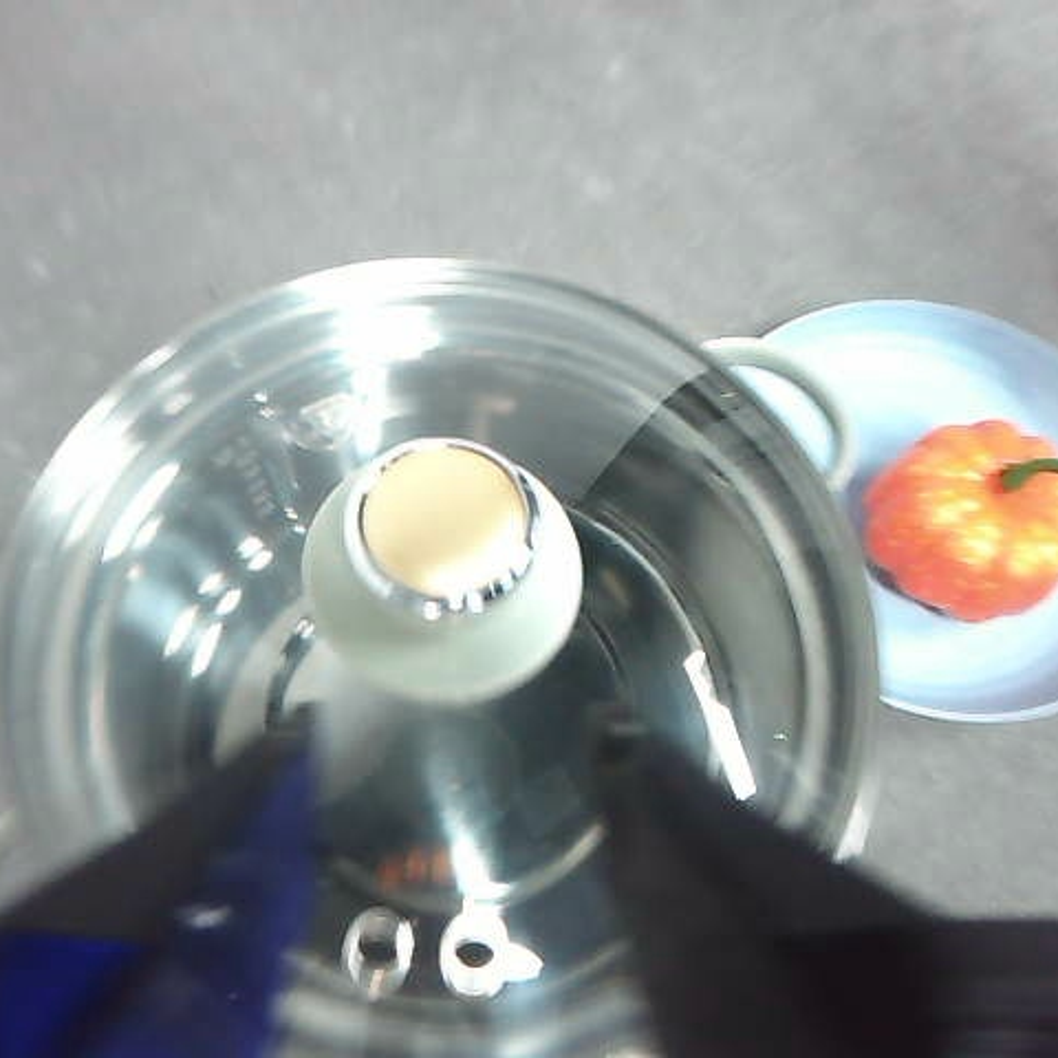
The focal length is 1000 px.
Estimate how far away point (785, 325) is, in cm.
47.7
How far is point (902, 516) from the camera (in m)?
0.390
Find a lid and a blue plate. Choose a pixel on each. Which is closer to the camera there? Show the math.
Lid: pixel (699, 607), depth ≈ 31.2 cm
Blue plate: pixel (911, 369), depth ≈ 47.2 cm
Depths: 31.2 < 47.2
Answer: lid
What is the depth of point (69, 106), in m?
0.563
